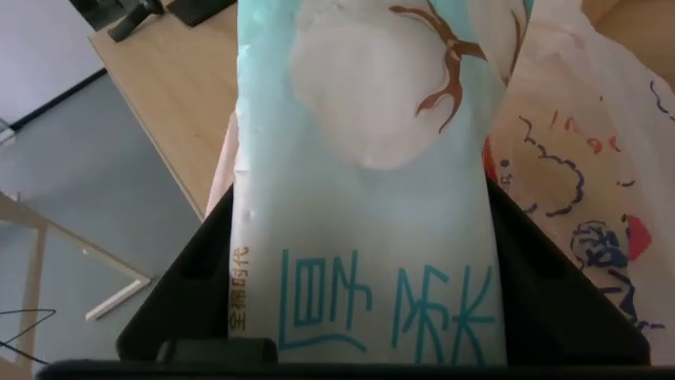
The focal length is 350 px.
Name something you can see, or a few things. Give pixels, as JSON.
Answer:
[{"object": "pack", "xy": [368, 190]}]

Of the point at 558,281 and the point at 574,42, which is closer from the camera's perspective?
the point at 558,281

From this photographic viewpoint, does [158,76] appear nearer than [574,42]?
No

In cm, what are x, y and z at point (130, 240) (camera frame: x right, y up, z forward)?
(-99.2, -24.3, 163.9)

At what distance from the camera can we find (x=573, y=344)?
6.4 centimetres

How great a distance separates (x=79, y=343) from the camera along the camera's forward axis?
4.436 feet

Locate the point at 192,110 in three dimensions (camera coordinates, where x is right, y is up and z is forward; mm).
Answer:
(-219, 120, 520)

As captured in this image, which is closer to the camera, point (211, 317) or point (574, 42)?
point (211, 317)

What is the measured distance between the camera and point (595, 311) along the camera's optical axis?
7.0cm

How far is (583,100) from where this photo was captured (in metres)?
0.198

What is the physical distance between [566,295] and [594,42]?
0.571 ft

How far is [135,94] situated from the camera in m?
0.616

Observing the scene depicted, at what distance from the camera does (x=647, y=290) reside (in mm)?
157

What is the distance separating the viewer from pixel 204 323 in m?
0.068

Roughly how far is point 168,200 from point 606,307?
1928 mm

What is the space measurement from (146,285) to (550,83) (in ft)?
5.245

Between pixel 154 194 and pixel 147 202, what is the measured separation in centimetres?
5.2

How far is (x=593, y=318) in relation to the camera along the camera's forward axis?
6.9cm
